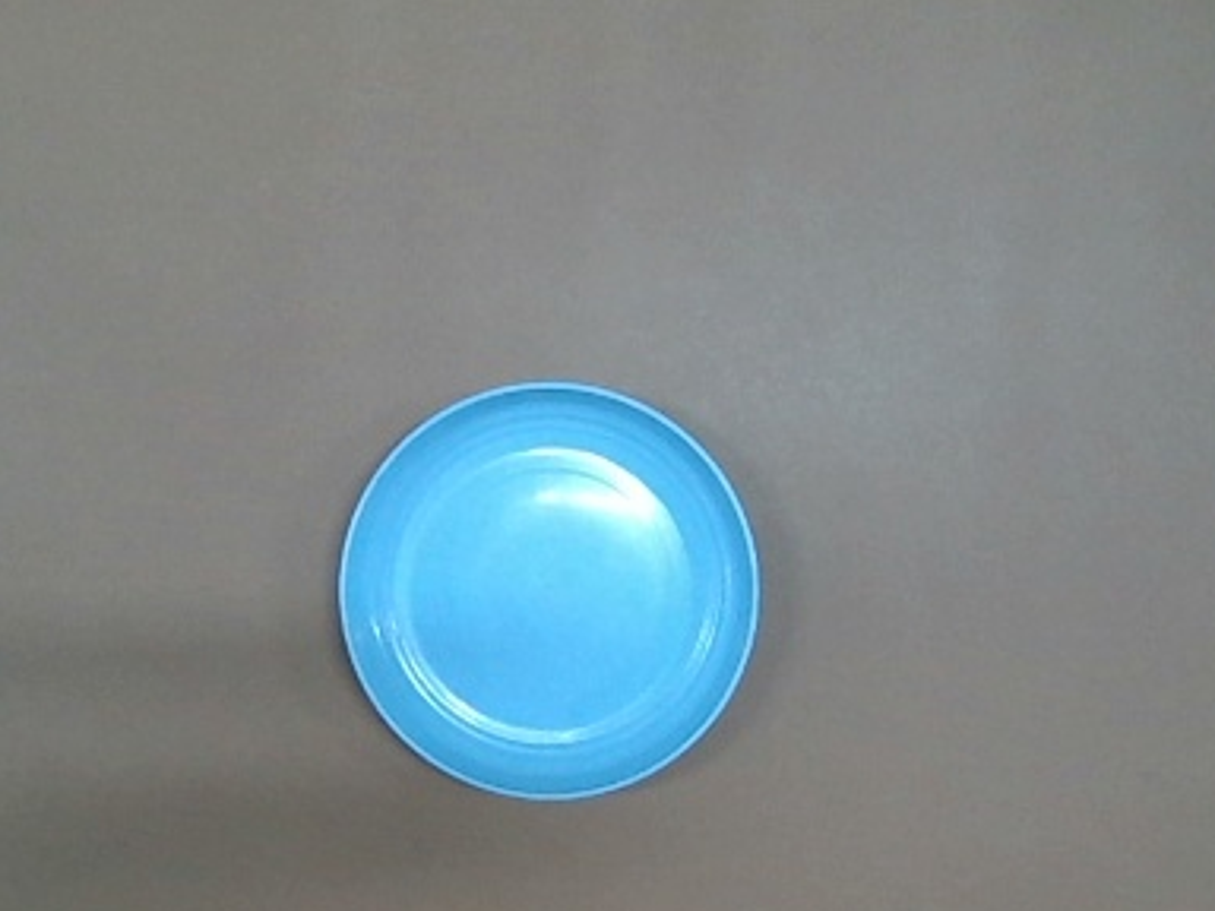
### Any idea how wide the blue plate at pixel (x=552, y=567) is, in centimeters?
Approx. 19.7 centimetres

### Please tell me the depth of the blue plate at pixel (x=552, y=567) as seen from the camera. (in centimeters)
Approx. 59.3 centimetres

